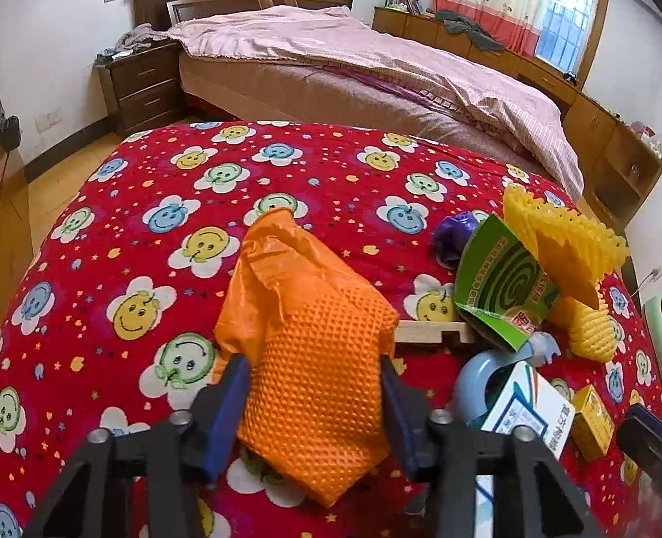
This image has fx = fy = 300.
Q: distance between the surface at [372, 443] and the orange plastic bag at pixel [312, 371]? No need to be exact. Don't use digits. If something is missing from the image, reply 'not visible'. thirty-five millimetres
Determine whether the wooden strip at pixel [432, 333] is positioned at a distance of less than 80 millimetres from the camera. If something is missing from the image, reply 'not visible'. no
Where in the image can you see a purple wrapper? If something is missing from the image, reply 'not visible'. [453, 237]
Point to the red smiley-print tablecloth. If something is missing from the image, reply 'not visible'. [134, 237]
